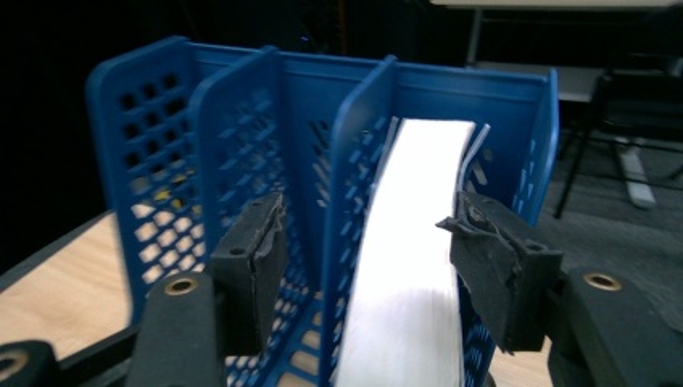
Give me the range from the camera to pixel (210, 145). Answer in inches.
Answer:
Close to 7.6 in.
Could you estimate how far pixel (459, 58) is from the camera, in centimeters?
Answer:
182.2 cm from the camera.
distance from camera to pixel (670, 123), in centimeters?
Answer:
112.2 cm.
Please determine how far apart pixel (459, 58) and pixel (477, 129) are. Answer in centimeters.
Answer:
Around 182.5 cm, point to point.
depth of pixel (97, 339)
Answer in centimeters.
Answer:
It's roughly 37.9 cm from the lens.
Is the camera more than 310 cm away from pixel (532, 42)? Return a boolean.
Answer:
False
